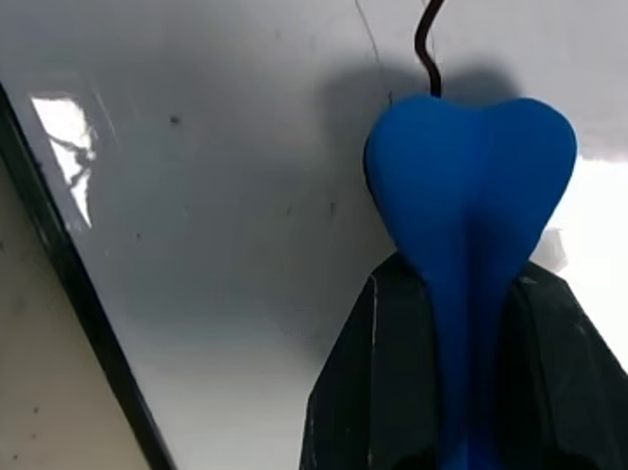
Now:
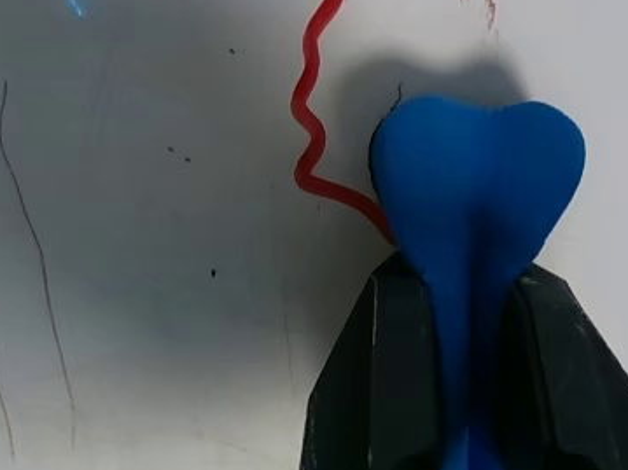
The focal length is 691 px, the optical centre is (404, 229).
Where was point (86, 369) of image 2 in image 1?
out of view
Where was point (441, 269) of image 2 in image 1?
moved
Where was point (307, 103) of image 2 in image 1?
moved
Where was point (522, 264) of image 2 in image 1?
on the gripper
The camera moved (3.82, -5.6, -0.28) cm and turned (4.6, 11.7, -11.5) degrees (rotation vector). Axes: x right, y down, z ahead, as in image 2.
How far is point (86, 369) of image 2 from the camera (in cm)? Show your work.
Match in image 1: out of view, so can't triangulate
Depth by eye ≈ 11.9 cm
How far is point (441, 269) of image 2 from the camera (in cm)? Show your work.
Match in image 1: it moved, so can't triangulate
Depth by eye ≈ 10.8 cm
